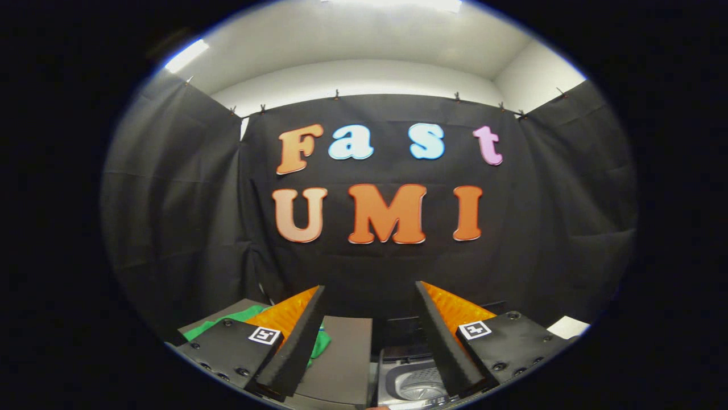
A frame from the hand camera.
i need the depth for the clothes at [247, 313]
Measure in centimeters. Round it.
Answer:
35 centimeters
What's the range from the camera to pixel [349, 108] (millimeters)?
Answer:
999 millimeters
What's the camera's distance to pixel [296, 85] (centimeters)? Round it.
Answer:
109 centimeters
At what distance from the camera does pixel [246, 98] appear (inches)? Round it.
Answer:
43 inches
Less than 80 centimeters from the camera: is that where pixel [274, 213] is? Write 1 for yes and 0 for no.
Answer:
0
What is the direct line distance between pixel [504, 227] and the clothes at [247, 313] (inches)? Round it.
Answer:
49 inches
